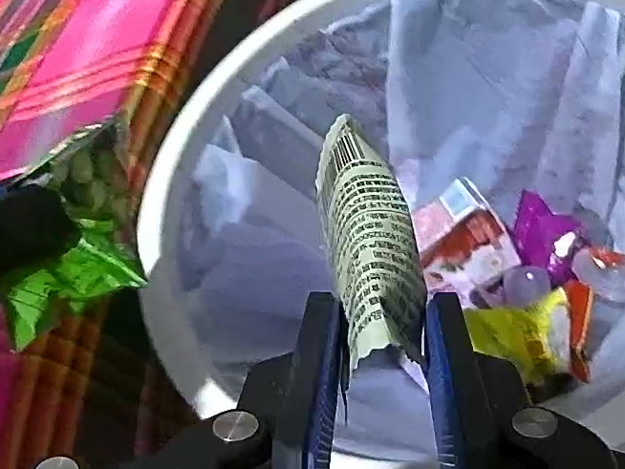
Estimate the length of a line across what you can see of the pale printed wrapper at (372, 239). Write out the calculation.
True span ≈ 2.0 cm
Endpoints: (325, 249), (415, 232)
Span in the image = sqrt((415 - 325)^2 + (249 - 232)^2) = 92 px
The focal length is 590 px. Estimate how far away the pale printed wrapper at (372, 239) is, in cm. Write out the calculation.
Depth = focal length * true span / span in the image = 590 * 2.0 / 92 = 12.8 cm
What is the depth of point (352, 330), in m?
0.111
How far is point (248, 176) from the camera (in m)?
0.277
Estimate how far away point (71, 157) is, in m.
0.156
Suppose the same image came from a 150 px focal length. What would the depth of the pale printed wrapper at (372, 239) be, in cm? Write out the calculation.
Depth = focal length * true span / span in the image = 150 * 2.0 / 92 = 3.3 cm
